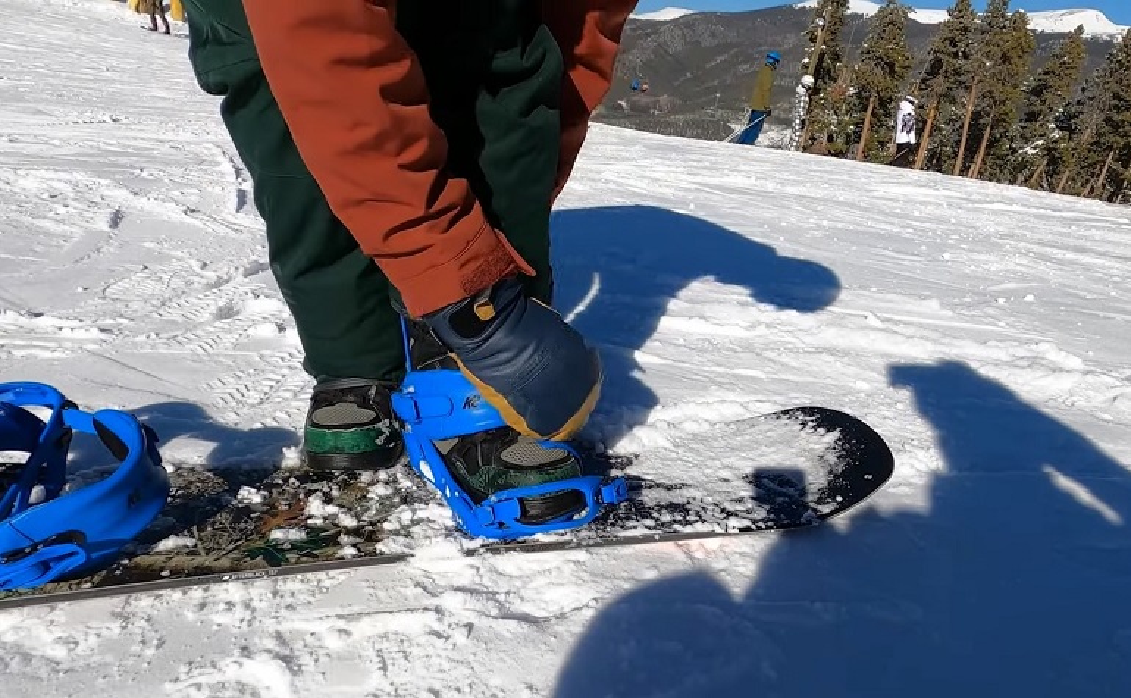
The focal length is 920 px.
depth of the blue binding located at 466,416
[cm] 106.5 cm
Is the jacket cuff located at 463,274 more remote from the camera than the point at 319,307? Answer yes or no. no
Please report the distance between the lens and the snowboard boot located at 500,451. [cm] 106.3 cm
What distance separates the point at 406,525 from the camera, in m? 1.052 m
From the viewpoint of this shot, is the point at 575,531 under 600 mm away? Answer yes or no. no
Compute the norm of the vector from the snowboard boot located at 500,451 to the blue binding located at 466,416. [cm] 5.7 cm
